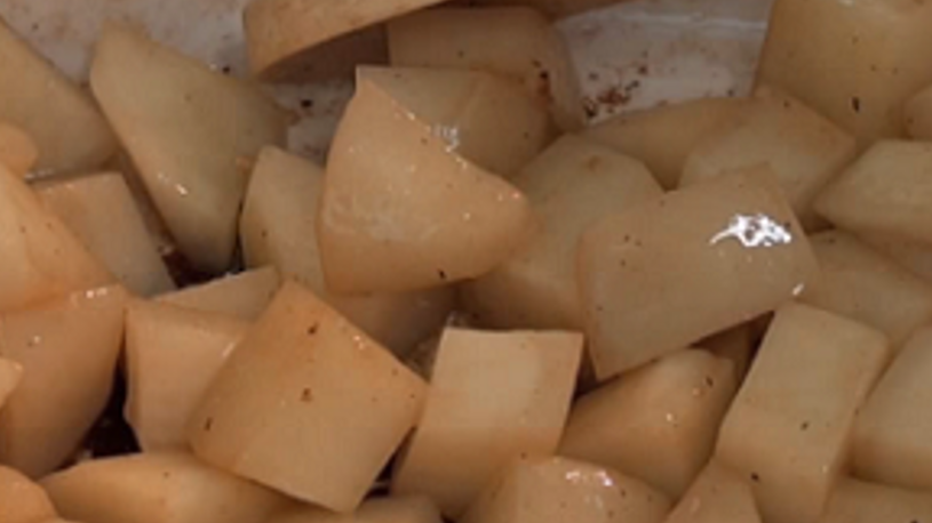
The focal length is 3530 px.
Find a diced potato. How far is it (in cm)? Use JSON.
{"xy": [185, 135], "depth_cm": 41.2}
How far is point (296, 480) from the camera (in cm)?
36.6
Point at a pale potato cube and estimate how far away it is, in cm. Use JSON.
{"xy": [801, 416], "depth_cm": 37.3}
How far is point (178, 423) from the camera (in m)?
0.380
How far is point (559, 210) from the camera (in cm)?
39.8
